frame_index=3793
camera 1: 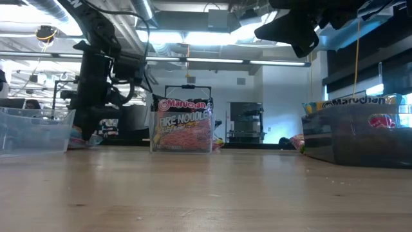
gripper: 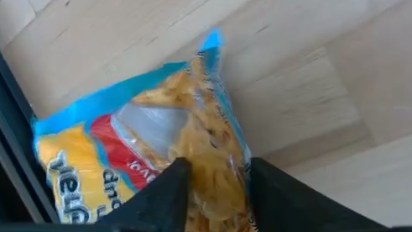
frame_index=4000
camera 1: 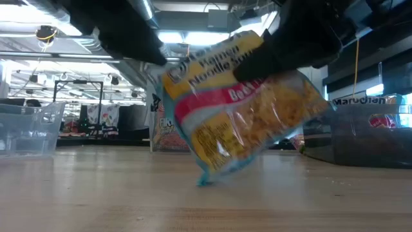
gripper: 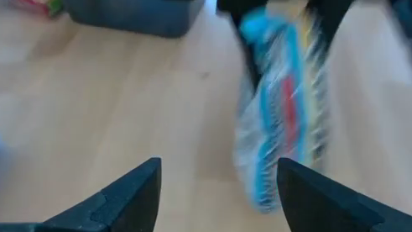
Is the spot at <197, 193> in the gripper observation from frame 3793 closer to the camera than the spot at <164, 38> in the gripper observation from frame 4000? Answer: yes
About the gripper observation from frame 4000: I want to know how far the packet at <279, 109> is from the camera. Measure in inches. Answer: 5.7
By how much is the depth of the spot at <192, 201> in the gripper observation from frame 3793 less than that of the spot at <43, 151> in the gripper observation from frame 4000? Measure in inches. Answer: 6.0
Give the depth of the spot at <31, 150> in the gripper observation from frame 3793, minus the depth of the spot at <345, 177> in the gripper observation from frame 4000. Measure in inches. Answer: -3.4
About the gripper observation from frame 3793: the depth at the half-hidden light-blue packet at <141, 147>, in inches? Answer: 4.4
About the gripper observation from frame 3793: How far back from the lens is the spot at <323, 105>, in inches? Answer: 4.4
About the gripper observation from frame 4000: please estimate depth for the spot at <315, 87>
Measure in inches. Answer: 5.6
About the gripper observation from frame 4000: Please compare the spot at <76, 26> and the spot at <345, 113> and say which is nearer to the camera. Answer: spot at <345, 113>
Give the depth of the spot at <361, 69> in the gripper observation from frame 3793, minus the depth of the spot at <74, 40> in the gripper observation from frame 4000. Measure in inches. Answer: -9.6
